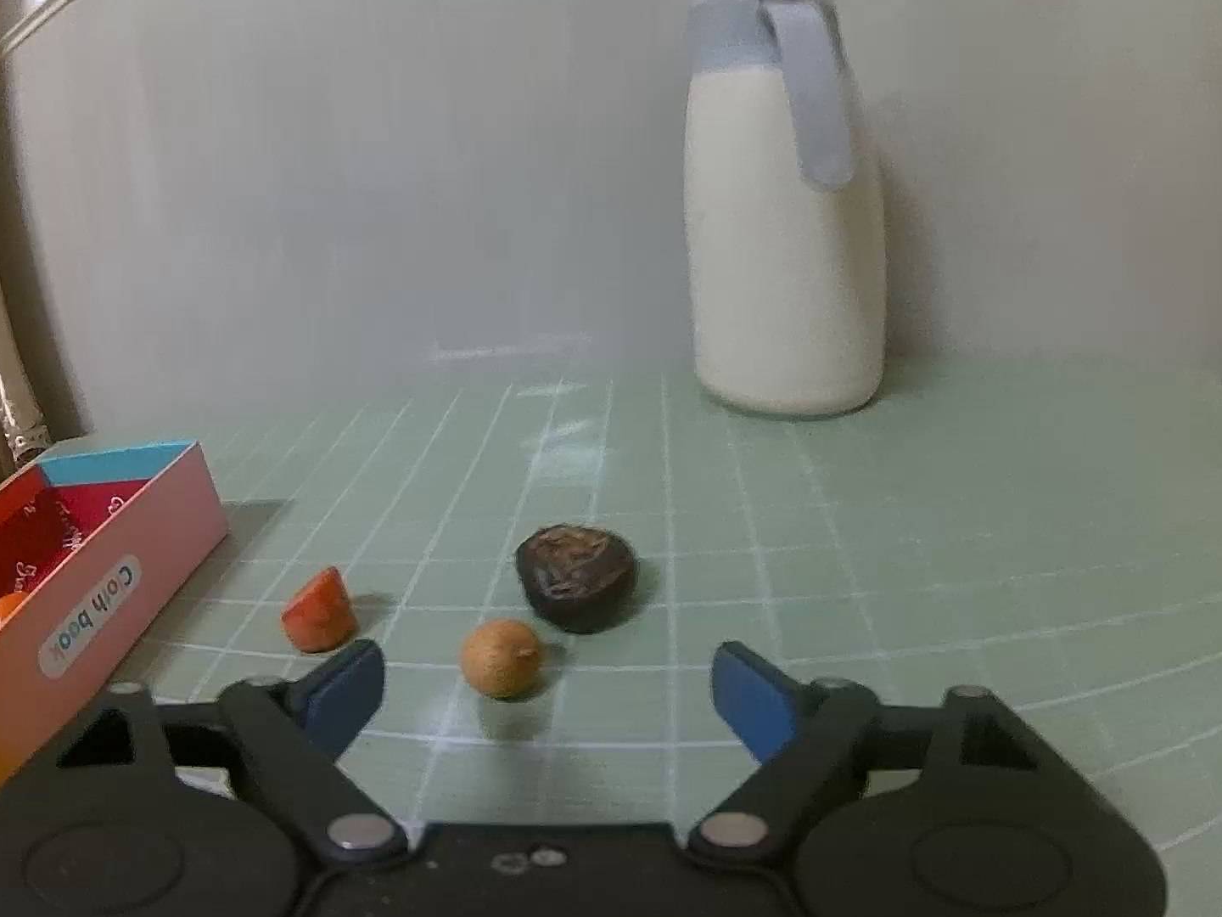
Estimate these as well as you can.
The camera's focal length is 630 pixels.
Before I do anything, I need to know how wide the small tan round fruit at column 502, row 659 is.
I'd estimate 2.9 centimeters.
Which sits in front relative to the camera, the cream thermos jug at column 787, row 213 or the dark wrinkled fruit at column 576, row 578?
The dark wrinkled fruit, it seems.
